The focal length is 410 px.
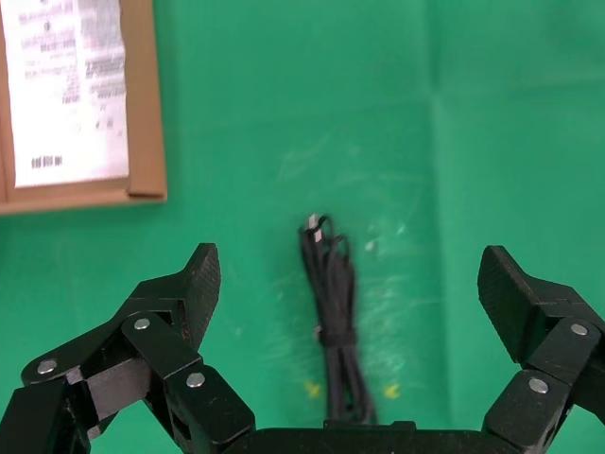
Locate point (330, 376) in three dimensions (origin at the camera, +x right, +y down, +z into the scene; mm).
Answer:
(22, 117, 319)

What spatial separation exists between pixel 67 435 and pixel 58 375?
0.045 ft

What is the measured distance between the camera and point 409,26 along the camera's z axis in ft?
1.006

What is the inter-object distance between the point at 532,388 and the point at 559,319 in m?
0.037

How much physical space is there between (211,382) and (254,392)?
0.282 meters

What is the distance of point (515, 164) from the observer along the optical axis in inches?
11.54

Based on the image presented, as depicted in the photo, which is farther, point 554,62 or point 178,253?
point 178,253

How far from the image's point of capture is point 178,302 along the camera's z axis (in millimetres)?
122

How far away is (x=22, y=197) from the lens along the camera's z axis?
0.395 metres

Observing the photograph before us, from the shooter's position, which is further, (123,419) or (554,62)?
(123,419)

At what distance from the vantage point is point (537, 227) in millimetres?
292

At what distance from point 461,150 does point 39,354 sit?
0.417 m

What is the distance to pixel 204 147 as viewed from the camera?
35.0 cm

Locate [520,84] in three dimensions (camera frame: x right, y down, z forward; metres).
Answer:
(0.159, -0.104, 0.290)

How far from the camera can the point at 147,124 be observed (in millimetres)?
339

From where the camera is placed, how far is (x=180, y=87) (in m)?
0.354

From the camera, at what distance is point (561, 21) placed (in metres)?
0.281

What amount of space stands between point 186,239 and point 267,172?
0.091m

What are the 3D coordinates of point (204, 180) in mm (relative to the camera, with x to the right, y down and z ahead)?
(-82, -39, 351)

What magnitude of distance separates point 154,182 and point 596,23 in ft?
1.151
